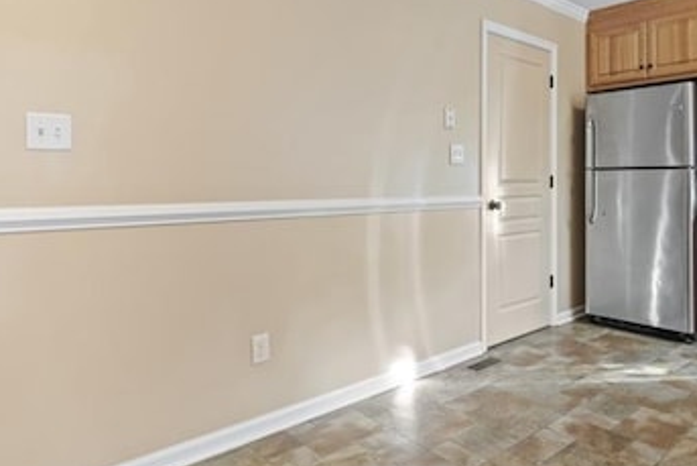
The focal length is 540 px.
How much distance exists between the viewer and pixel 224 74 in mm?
2200

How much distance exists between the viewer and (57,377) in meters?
1.98

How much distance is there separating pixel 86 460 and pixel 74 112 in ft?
3.86

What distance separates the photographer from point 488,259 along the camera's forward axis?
3.35m

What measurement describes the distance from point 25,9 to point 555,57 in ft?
10.3

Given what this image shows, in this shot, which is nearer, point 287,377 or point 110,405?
point 110,405

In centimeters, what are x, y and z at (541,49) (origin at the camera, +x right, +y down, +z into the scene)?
(135, -128, 352)

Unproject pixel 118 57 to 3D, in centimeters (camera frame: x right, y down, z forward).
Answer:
(-80, -63, 198)

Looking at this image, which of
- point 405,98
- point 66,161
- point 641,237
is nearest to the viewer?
point 66,161

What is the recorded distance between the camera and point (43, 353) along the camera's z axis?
195cm

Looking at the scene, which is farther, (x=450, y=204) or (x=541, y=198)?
(x=541, y=198)

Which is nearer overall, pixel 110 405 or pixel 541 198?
pixel 110 405

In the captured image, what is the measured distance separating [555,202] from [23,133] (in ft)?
10.4

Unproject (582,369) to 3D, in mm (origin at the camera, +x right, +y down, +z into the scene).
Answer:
(1323, 751, 2991)

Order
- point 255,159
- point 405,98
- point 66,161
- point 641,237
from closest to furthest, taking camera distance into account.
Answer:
1. point 66,161
2. point 255,159
3. point 405,98
4. point 641,237

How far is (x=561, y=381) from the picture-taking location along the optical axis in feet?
9.31

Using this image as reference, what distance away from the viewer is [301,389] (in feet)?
8.36

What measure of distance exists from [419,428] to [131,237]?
55.6 inches

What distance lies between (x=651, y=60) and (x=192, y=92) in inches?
121

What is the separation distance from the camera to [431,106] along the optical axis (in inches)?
115

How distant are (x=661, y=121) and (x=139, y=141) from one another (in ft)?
10.2

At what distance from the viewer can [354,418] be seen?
256 centimetres

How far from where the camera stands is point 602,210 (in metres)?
3.67
